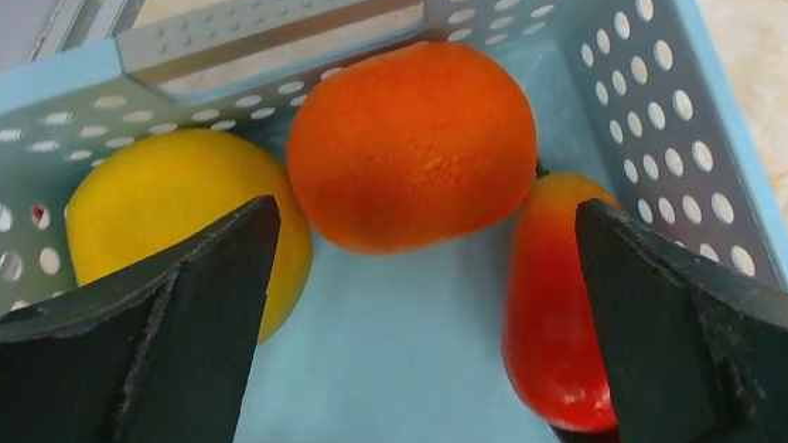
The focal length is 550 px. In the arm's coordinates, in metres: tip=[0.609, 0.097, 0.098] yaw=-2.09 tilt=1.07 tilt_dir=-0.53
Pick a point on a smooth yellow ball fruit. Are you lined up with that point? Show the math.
Smooth yellow ball fruit: at (173, 183)
Spot straight below the gripper: (428, 213)
Offset right in the image ≈ -0.074 m
Offset up in the image ≈ 0.009 m
Image right, in the arm's axes = (cos(yaw), sin(yaw)) = (cos(-2.09), sin(-2.09)) = (-0.496, -0.868)
Image up, in the arm's axes = (-sin(yaw), cos(yaw)) = (0.868, -0.496)
Move = offset right × image right + offset up × image up = -0.074 × (-0.496, -0.868) + 0.009 × (0.868, -0.496) = (0.045, 0.060) m
New position = tip + move = (0.609, 0.097) + (0.045, 0.060) = (0.654, 0.157) m
Length of the move = √(0.045² + 0.060²) = 0.075 m
Lined up (within 0.02 m)? 0.075 ≥ 0.02, so no
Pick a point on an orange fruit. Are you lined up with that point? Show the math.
Orange fruit: at (412, 154)
Spot straight below the gripper: (428, 213)
Offset right in the image ≈ -0.004 m
Offset up in the image ≈ 0.015 m
Image right, in the arm's axes = (cos(yaw), sin(yaw)) = (cos(-2.09), sin(-2.09)) = (-0.496, -0.868)
Image up, in the arm's axes = (-sin(yaw), cos(yaw)) = (0.868, -0.496)
Move = offset right × image right + offset up × image up = -0.004 × (-0.496, -0.868) + 0.015 × (0.868, -0.496) = (0.015, -0.004) m
New position = tip + move = (0.609, 0.097) + (0.015, -0.004) = (0.624, 0.093) m
Length of the move = √(0.015² + (-0.004)²) = 0.016 m
Lined up (within 0.02 m)? 0.016 < 0.02, so yes
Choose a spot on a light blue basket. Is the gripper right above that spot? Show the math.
Light blue basket: at (381, 385)
Spot straight below the gripper: (428, 213)
Offset right in the image ≈ -0.018 m
Offset up in the image ≈ -0.059 m
Image right, in the arm's axes = (cos(yaw), sin(yaw)) = (cos(-2.09), sin(-2.09)) = (-0.496, -0.868)
Image up, in the arm's axes = (-sin(yaw), cos(yaw)) = (0.868, -0.496)
Move = offset right × image right + offset up × image up = -0.018 × (-0.496, -0.868) + (-0.059) × (0.868, -0.496) = (-0.042, 0.045) m
New position = tip + move = (0.609, 0.097) + (-0.042, 0.045) = (0.567, 0.142) m
Length of the move = √((-0.042)² + 0.045²) = 0.062 m
Lined up (within 0.02 m)? 0.062 ≥ 0.02, so no
